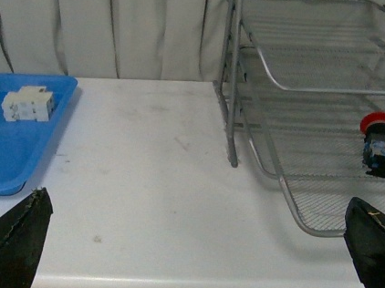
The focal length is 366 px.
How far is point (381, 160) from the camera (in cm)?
37.4
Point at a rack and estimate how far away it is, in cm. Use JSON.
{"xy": [306, 87], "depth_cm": 41.1}
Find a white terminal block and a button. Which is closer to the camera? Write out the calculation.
White terminal block: pixel (28, 105), depth ~ 62.0 cm
Button: pixel (383, 144), depth ~ 38.4 cm
Comparison: 38.4 < 62.0
Closer: button
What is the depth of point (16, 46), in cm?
73.4
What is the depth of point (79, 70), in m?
0.766
